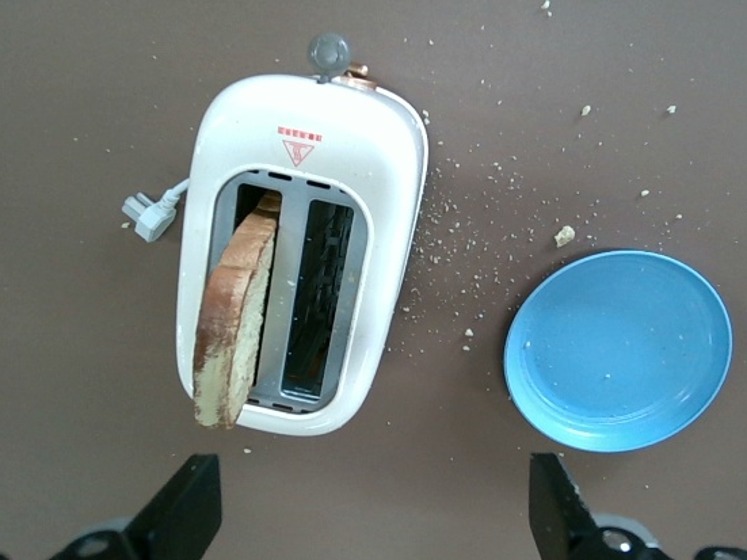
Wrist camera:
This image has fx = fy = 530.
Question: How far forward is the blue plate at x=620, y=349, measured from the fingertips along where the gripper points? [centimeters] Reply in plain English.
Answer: 31 cm along the approach axis.

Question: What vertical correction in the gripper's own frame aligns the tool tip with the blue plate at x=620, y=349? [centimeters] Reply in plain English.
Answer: Move 4 cm down.

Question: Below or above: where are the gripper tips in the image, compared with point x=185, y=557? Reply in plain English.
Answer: The gripper tips appear above point x=185, y=557 in the image.

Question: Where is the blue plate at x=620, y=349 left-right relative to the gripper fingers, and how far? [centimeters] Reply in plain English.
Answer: That's 20 cm right.

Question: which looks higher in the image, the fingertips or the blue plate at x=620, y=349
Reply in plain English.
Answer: The blue plate at x=620, y=349 is higher in the image.

